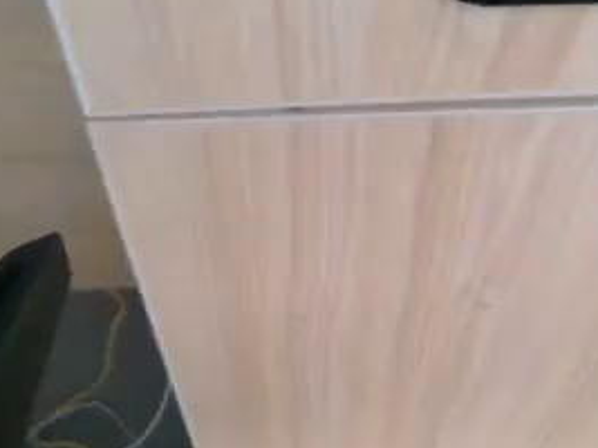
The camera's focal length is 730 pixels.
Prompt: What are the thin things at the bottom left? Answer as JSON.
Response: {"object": "cables"}

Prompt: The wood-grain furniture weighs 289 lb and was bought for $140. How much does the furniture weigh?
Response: 289 lb

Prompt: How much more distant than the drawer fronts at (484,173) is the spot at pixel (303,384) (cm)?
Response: 19.3 centimeters

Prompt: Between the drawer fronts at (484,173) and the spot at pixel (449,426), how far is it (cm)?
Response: 36.0 centimeters

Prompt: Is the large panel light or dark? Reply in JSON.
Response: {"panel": "light"}

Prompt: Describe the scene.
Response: A close view shows pale wood-grain furniture fronts with a narrow horizontal gap between two panels. At the left there is a dark object, and thin cables lie on a dark grey floor. Part of something black shows at the top right.

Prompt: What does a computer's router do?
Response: A router passes data between a local network and other networks, such as the internet.

